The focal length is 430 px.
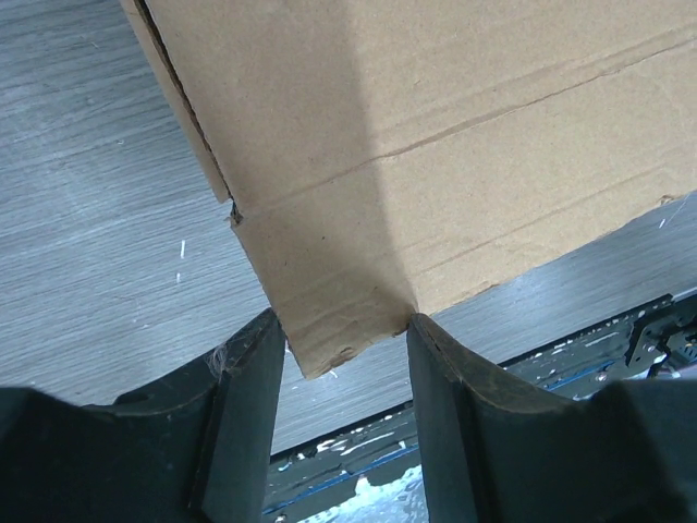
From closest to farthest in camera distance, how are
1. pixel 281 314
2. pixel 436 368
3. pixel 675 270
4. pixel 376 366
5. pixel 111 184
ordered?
pixel 436 368 < pixel 281 314 < pixel 111 184 < pixel 376 366 < pixel 675 270

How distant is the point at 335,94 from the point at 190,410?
80mm

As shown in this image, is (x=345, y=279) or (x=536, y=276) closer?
(x=345, y=279)

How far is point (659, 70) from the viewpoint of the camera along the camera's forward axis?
0.429ft

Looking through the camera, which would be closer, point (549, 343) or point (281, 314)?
point (281, 314)

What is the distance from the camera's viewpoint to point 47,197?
0.588 feet

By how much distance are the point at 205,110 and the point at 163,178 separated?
104 mm

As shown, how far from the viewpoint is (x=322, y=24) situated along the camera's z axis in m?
0.099

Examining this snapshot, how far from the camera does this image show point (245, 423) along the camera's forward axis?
0.093 metres

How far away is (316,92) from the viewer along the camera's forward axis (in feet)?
0.342

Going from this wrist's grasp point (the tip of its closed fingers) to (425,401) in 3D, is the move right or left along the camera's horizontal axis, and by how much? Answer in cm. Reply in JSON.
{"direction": "right", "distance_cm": 2.2}

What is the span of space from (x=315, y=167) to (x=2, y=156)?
13.9cm

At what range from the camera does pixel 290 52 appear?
0.099 metres

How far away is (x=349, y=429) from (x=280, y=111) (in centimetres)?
30.4

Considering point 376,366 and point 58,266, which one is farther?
point 376,366

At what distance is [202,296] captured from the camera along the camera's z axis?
23.2 centimetres

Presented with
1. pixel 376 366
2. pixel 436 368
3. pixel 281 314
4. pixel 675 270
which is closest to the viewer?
pixel 436 368

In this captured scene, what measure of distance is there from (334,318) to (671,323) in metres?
0.434

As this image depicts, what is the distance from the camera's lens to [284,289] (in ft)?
0.409

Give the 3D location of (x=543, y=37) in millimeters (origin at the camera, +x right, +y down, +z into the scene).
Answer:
(54, -62, 116)

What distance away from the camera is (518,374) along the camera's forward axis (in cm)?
39.2

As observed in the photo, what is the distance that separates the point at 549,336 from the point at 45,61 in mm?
389

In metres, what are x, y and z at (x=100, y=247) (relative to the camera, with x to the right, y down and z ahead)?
(-0.117, -0.007, 0.199)

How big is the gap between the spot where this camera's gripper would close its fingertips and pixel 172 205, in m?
0.104

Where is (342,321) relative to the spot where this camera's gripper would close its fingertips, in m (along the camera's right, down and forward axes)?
(0.000, 0.002, -0.013)

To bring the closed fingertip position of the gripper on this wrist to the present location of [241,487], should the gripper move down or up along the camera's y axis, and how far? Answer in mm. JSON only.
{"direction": "down", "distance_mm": 31}

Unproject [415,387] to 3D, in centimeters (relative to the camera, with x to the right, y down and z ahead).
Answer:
(2.0, 3.8, 12.9)
